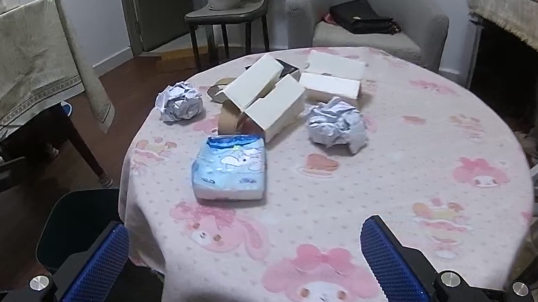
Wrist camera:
Input: If you convert top-origin pixel y to y-up coordinates using y' = height - y, which has the smaller y', the blue pack or the paper balls?
Output: The blue pack.
Input: If a horizontal line swept up the image from its bottom edge, which would it touch first, the blue pack or the paper balls?
Output: The blue pack.
